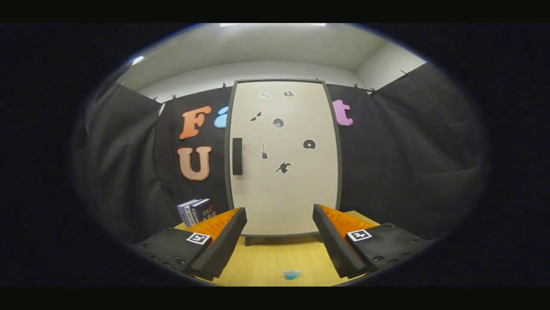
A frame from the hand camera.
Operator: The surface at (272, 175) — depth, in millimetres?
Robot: around 445 millimetres
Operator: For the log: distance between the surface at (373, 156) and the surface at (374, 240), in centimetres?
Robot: around 112.7 centimetres
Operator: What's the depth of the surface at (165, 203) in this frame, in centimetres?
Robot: around 91.1 centimetres
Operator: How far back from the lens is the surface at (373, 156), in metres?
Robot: around 0.941 metres
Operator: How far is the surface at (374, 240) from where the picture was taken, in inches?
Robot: around 2.3 inches
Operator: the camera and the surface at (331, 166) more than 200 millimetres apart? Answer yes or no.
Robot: yes
